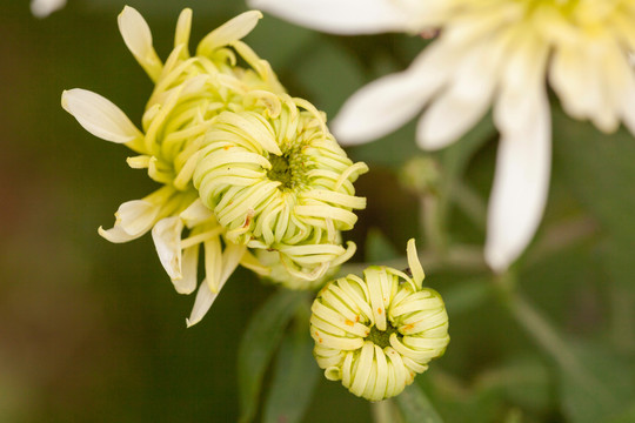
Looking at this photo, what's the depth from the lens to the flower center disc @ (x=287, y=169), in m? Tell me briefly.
Maybe 0.16 m.

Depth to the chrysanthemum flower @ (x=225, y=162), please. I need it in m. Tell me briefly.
Somewhere near 0.16 m.

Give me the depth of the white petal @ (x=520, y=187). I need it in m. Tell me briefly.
It's about 0.17 m away.

